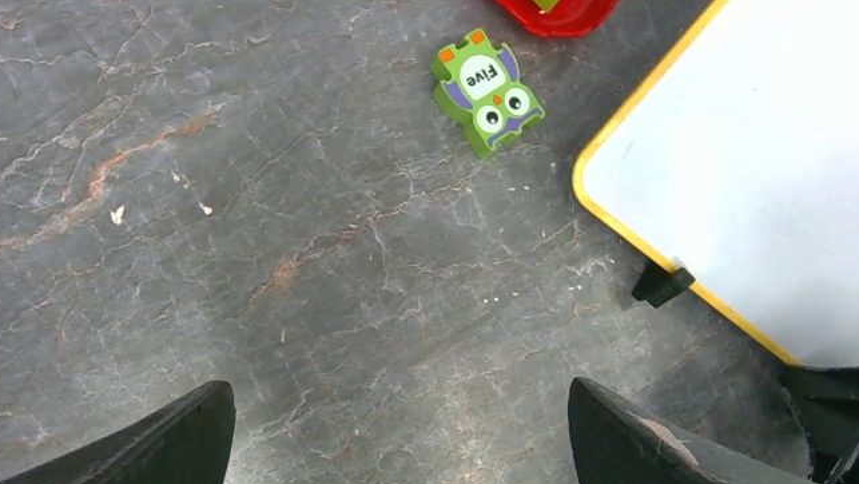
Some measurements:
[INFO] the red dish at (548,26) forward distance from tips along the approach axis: 297 mm
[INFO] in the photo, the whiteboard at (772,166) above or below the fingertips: above
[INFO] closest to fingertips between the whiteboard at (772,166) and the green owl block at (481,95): the green owl block
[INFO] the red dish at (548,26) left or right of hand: right
